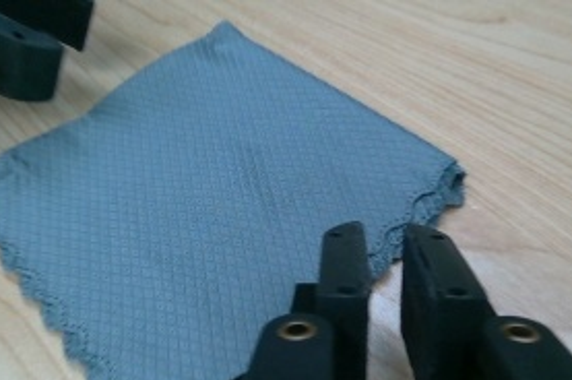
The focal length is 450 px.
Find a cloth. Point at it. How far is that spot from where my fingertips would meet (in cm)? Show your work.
Where the fingertips would meet: pixel (381, 273), depth: about 11.2 cm
Cloth: pixel (155, 211), depth: about 14.7 cm
Ahead = object depth - fingertip depth = 14.7 - 11.2 = 3.5 cm
Right of the fingertips: about -7.1 cm
Down from the fingertips: about -1.8 cm
Total distance = sqrt(ahead^2 + right^2 + down^2) = sqrt(3.5^2 + (-7.1)^2 + (-1.8)^2) = 8.1 cm
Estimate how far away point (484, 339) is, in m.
0.070
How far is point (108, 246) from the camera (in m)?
0.141
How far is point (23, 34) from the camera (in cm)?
13.7
